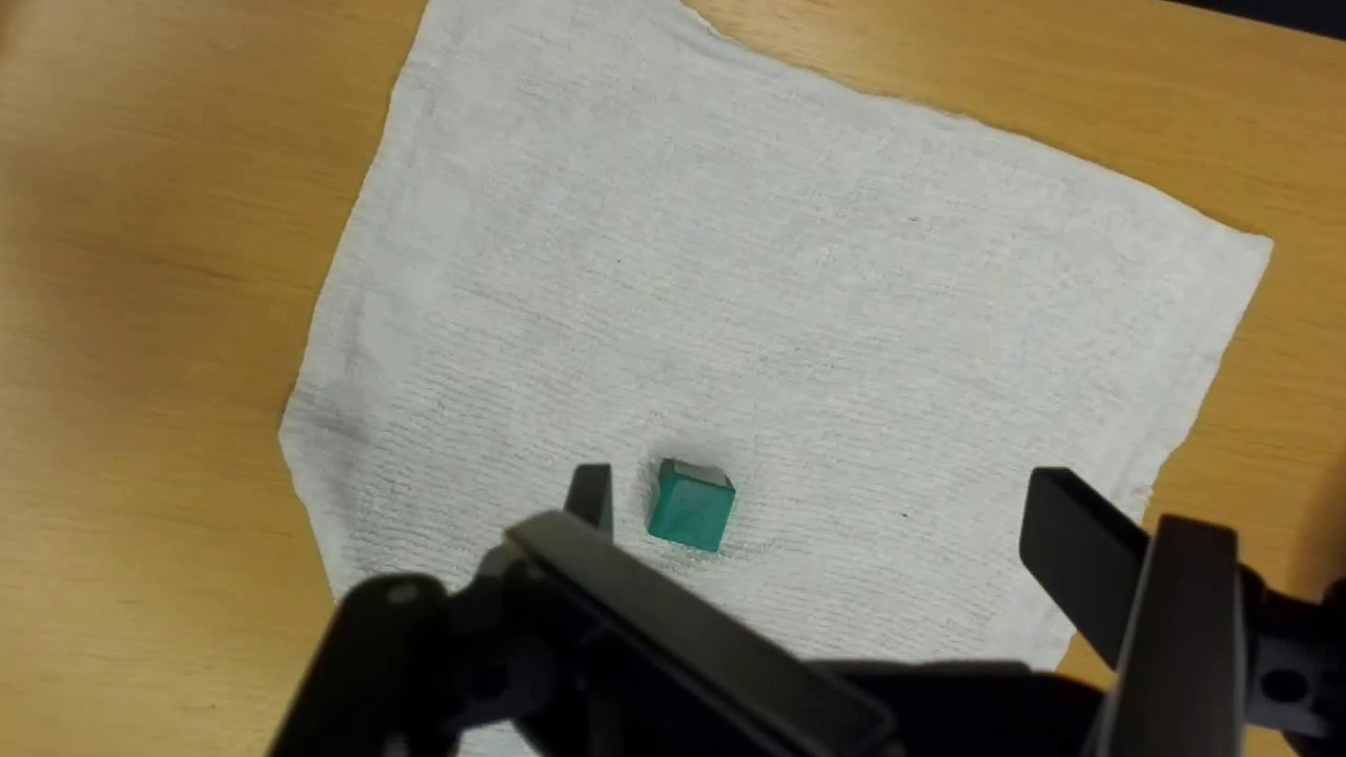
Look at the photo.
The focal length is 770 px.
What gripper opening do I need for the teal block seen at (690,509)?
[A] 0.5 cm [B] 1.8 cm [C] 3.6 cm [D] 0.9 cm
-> [C]
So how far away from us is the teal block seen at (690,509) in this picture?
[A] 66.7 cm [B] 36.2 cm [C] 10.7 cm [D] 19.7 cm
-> [B]
